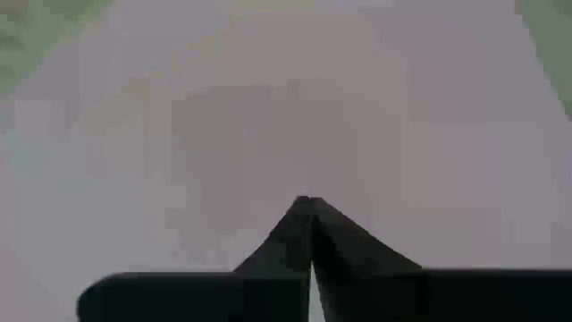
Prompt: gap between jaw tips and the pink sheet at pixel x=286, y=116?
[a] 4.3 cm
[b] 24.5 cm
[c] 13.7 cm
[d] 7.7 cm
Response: [a] 4.3 cm

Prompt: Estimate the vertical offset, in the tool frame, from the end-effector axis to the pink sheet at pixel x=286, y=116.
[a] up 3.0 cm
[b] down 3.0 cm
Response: [a] up 3.0 cm

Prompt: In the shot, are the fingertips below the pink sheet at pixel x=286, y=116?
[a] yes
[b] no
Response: [a] yes

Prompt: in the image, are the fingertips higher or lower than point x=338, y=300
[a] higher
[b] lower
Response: [a] higher

